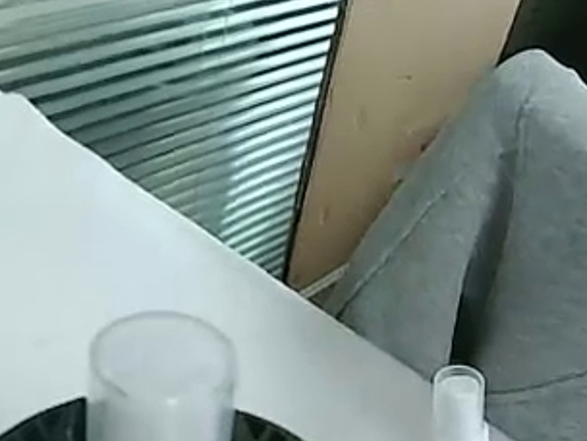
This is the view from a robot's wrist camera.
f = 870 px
**If you stretched a string from the surface at (27, 302) straight to the surface at (12, 354), how long would it be? Measure in millimeters.**
46 millimetres

**If you stretched a string from the surface at (248, 207) straight to the surface at (392, 345), how long would it be? Measure in millimeters.**
598 millimetres

**If you stretched a string from the surface at (487, 86) straight to the surface at (419, 300), how long would it be? Measure in millimeters.**
126 millimetres

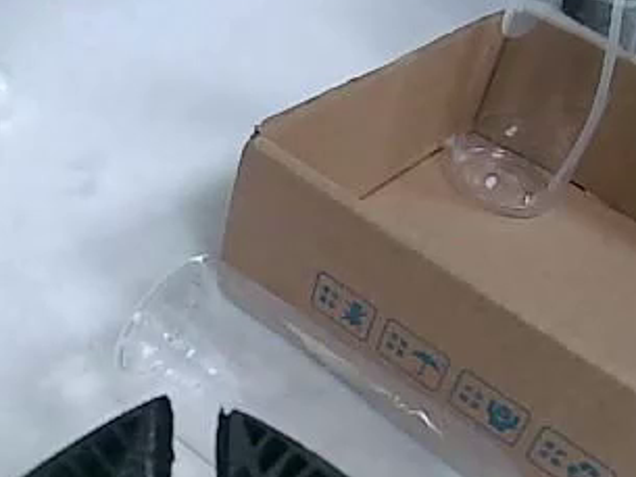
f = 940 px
**If you stretched a string from the surface at (491, 121) straight to the surface at (566, 63), how long would it be? Measure in millimeters.**
34 millimetres

**If you stretched a string from the surface at (403, 353) straight to the surface at (486, 407), how long would it be? Measure in millimeters.**
25 millimetres

**If you stretched a string from the surface at (457, 84) straight to the surface at (228, 26), how long would it be? Measure in millimeters.**
115 millimetres

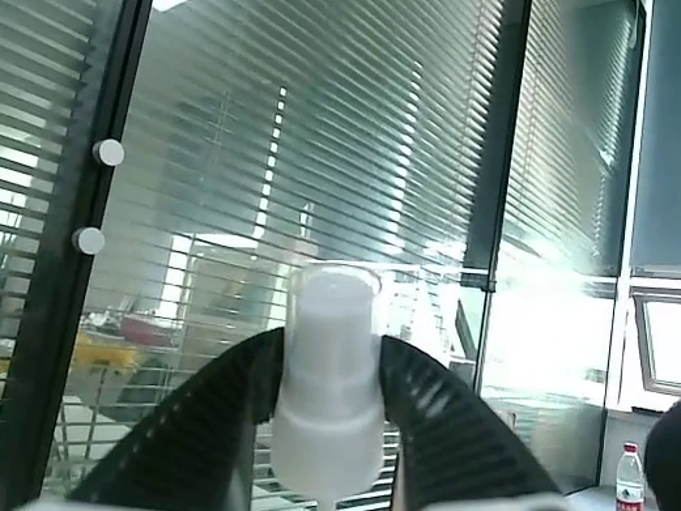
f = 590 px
**If you stretched a string from the surface at (556, 268) straight to the surface at (26, 316), how long would it be? Measure in millimeters.**
1133 millimetres

**If you stretched a string from the surface at (75, 73) straight to the surface at (3, 497), how long would it be? Measure in millimeters.**
460 millimetres

**If you stretched a string from the surface at (605, 179) straight to the surface at (540, 379), how long would it be? Measure in millimeters.**
600 millimetres

